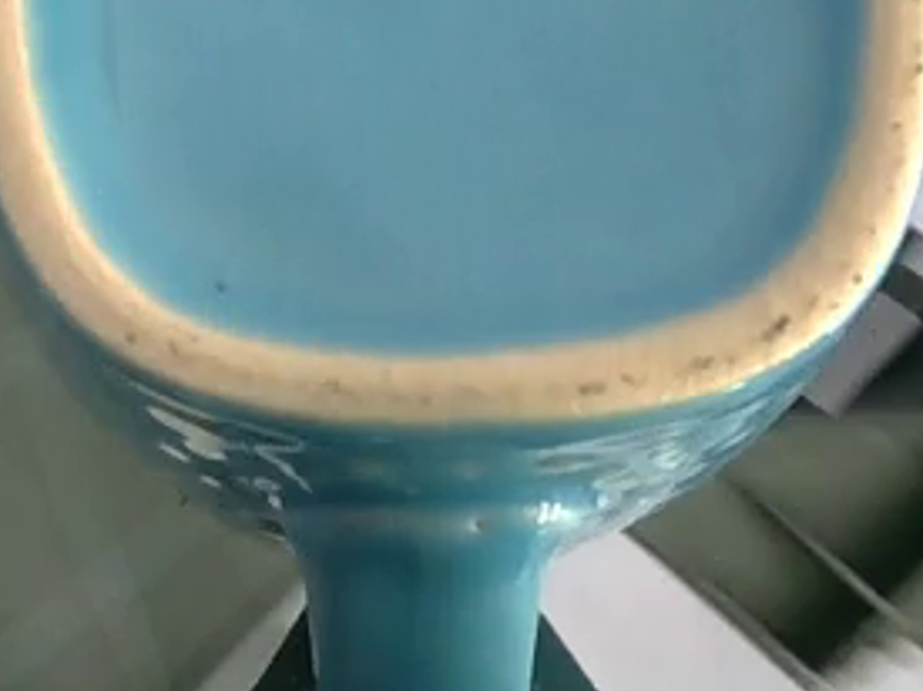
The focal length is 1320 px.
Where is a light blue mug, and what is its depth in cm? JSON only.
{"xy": [451, 11], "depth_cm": 8.1}
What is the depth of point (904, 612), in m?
0.284
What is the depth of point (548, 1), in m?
0.081
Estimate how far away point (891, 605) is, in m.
0.284
